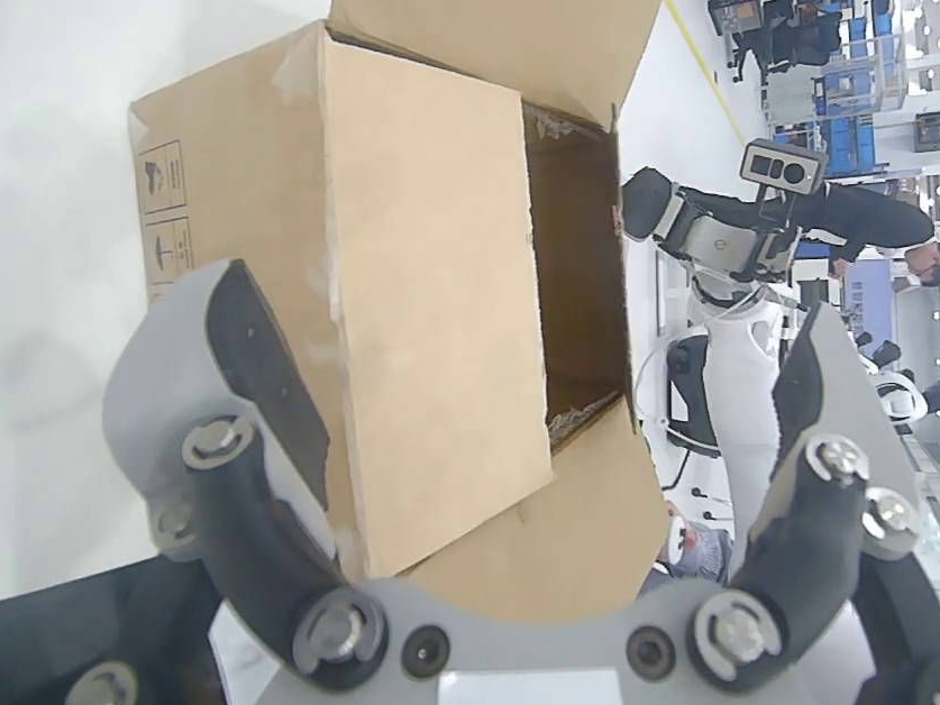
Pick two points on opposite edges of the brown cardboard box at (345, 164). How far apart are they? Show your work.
Actual size ≈ 32.5 cm
Edges: (139, 167), (616, 161)
Size in the image = √((616 - 139)² + (167 - 161)²) = 477 px
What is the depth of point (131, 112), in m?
0.29
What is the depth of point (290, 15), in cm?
38.4
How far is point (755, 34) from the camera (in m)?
5.67
